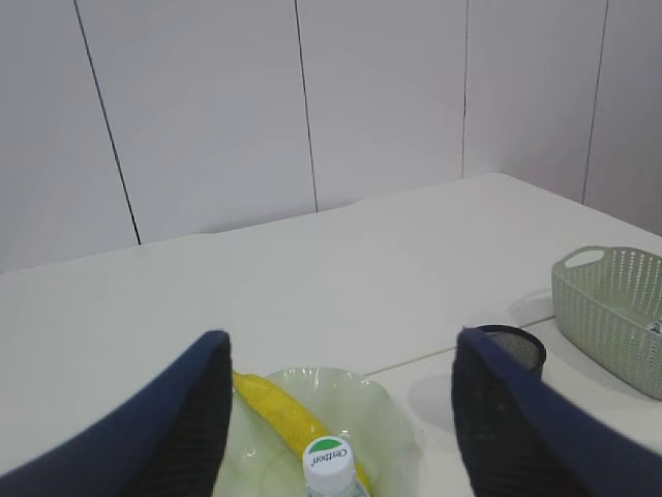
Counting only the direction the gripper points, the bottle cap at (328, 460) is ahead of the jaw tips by 5.7 in.
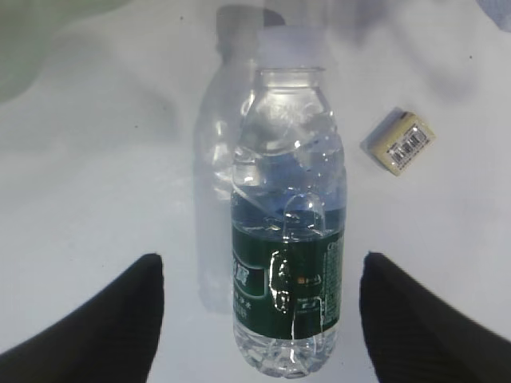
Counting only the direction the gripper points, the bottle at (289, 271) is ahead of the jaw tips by 2.3 in.
